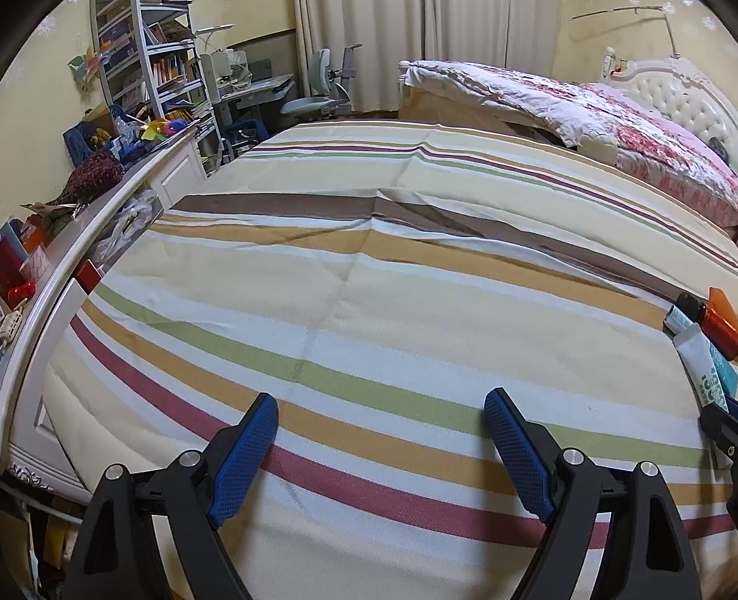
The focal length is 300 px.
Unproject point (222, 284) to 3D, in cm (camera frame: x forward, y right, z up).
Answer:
(17.4, -9.3, 1.1)

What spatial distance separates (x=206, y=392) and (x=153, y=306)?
93 millimetres

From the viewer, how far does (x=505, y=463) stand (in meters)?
0.083

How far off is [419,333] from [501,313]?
4.5 centimetres

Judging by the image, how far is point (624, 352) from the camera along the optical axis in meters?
0.118

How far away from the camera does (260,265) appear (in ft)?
0.598

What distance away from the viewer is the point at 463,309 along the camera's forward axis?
146 mm

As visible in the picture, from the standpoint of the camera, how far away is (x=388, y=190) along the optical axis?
224 millimetres

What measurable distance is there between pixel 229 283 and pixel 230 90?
7.011 ft

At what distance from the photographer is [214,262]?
191 millimetres

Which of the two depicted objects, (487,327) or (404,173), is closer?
(487,327)

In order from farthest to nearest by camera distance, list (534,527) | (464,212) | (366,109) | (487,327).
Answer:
(366,109) → (464,212) → (487,327) → (534,527)

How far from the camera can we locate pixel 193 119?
1166mm

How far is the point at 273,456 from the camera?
0.104 meters

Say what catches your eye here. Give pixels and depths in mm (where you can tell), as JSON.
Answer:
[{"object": "bookshelf", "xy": [146, 66]}, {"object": "white shelf rail", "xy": [58, 277]}, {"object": "bedspread", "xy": [357, 292], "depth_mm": 159}]

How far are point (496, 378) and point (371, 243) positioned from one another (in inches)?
4.30

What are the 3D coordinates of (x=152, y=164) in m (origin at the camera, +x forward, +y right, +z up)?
(0.672, -0.666, 0.427)

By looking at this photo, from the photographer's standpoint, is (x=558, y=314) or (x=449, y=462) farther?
(x=558, y=314)
